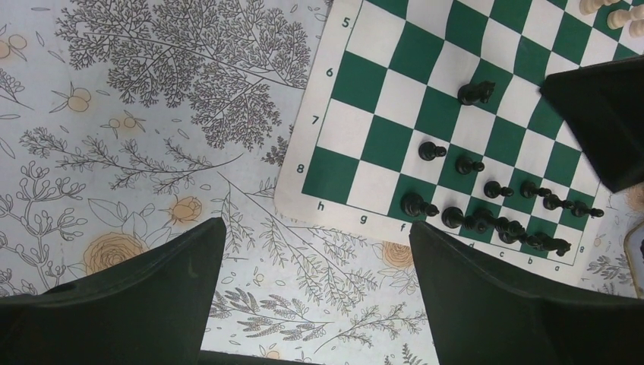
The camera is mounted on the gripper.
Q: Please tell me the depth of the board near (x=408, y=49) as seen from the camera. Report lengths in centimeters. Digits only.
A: 25.5
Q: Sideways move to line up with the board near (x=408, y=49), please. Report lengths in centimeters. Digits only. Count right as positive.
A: 6.8
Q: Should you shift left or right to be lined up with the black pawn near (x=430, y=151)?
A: right
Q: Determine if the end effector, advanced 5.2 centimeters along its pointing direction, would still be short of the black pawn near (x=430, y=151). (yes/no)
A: yes
